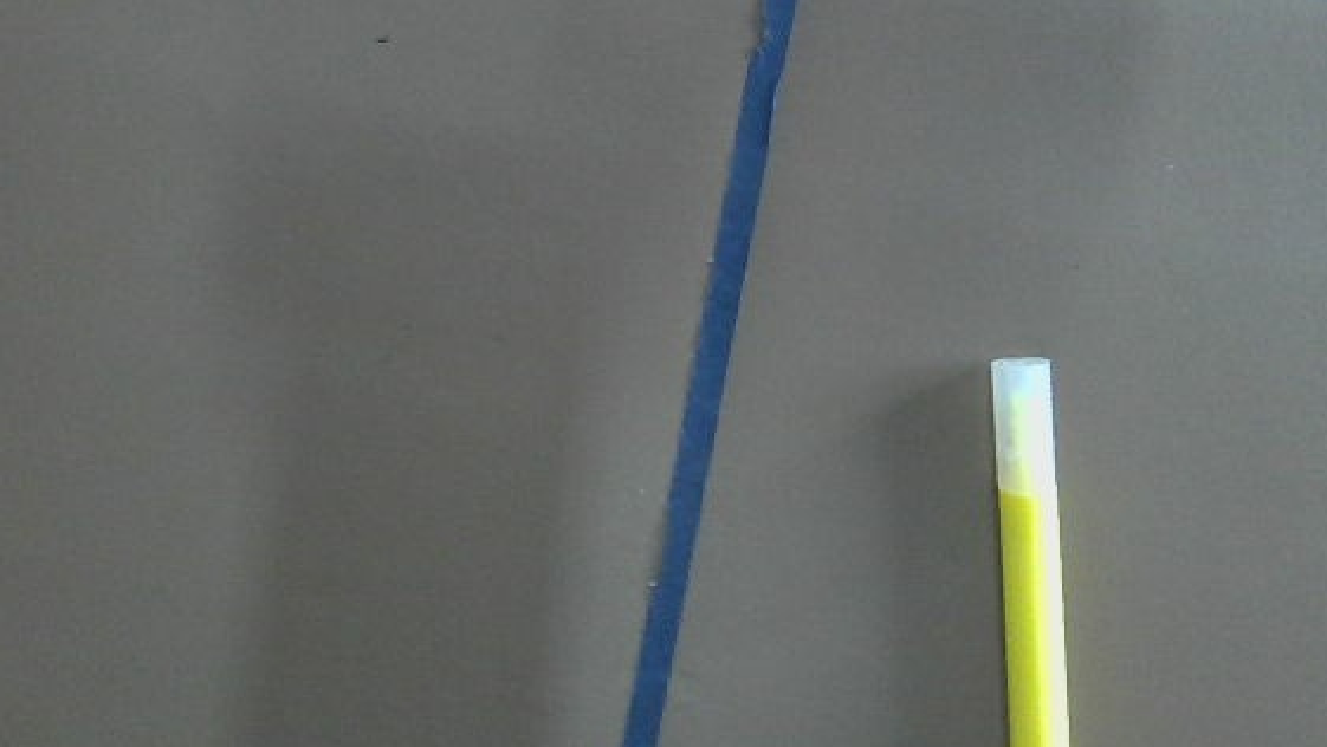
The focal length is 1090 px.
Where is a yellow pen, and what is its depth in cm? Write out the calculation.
Position in the image: (1034, 603)
Edges: (1001, 577), (1060, 574)
Size in pixels = √((1060 - 1001)² + (577 - 574)²) = 59 px
Actual size ≈ 1.6 cm
Distance = focal length × actual size / size in pixels = 1090 × 1.6 / 59 = 29.6 cm
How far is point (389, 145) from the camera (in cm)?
31.4
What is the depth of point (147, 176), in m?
0.318
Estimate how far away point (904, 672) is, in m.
0.312
